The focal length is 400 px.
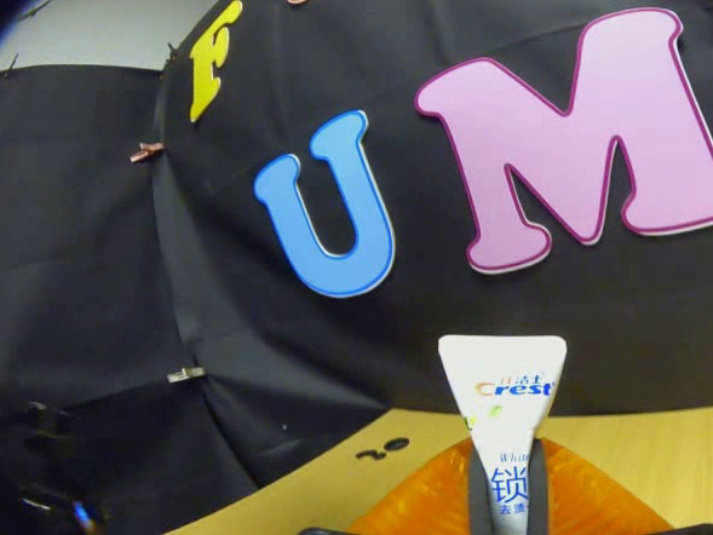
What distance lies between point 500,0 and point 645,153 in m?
0.30

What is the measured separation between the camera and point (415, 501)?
0.09 metres

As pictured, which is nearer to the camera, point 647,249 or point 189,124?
point 647,249

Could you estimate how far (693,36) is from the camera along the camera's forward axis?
0.732 feet

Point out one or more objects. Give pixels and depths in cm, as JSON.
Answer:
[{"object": "white toothpaste tube", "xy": [504, 387], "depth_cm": 13.8}]

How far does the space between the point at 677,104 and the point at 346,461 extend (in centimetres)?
84.2

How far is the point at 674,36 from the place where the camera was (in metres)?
0.24

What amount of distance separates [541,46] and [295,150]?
446mm

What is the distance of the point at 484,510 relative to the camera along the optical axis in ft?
0.27

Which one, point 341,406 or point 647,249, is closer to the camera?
point 647,249

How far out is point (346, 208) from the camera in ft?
2.04

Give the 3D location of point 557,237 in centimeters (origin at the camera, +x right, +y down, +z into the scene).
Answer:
(23.3, -4.1, 41.1)

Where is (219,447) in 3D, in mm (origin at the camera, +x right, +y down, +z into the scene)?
(-402, 498, 866)

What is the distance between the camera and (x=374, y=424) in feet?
2.76

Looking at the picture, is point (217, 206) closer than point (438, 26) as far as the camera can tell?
No

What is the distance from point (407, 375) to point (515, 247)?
1.287 feet

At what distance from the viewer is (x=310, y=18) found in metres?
0.60

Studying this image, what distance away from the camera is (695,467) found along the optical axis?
0.886 feet
